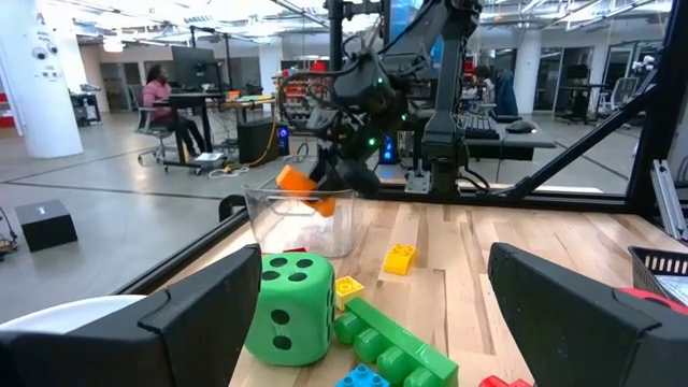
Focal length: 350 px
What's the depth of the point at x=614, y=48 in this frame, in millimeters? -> 4407
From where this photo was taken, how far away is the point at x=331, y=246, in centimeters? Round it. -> 52
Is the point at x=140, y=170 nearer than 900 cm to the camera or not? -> yes
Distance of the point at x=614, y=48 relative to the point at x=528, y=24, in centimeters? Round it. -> 115
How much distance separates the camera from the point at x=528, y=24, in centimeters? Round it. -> 440
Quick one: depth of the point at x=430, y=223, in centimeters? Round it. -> 64
